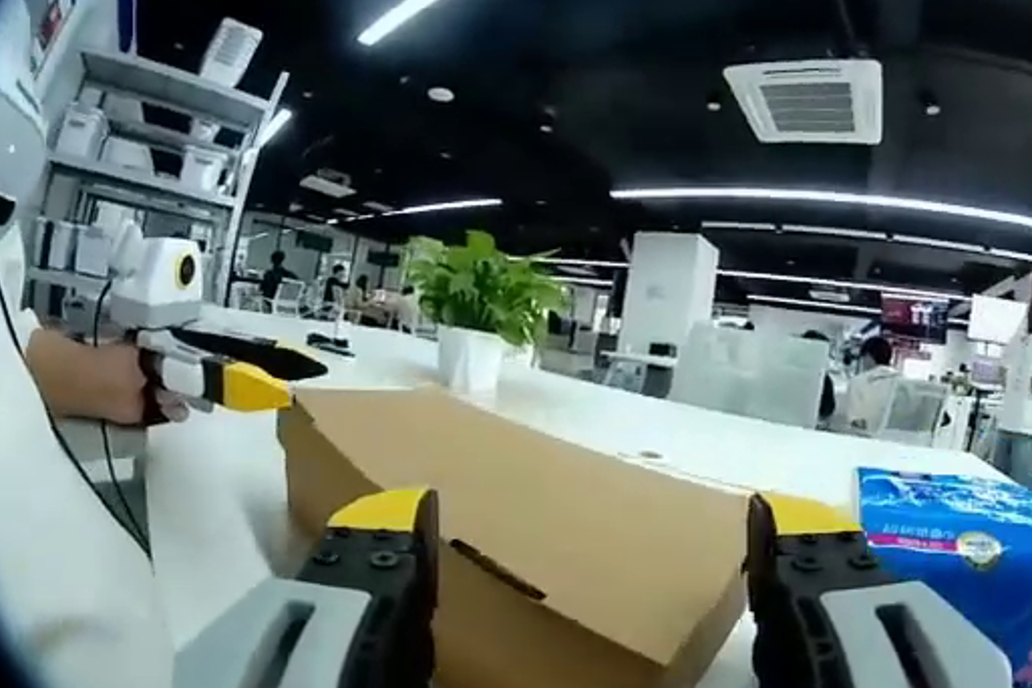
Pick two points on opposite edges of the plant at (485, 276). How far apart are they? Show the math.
Actual size ≈ 18.3 cm
Edge pixels: (470, 328), (494, 245)
Size in pixels = √((494 − 470)² + (328 − 245)²) = 86 px
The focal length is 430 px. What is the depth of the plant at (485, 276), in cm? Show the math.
Distance from the camera = focal length × actual size / size in pixels = 430 × 18.3 / 86 = 91.5 cm
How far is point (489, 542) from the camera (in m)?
0.13
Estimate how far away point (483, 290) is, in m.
0.85
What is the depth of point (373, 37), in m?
2.19
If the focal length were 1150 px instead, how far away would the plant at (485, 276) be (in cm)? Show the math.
Distance from the camera = focal length × actual size / size in pixels = 1150 × 18.3 / 86 = 244.7 cm
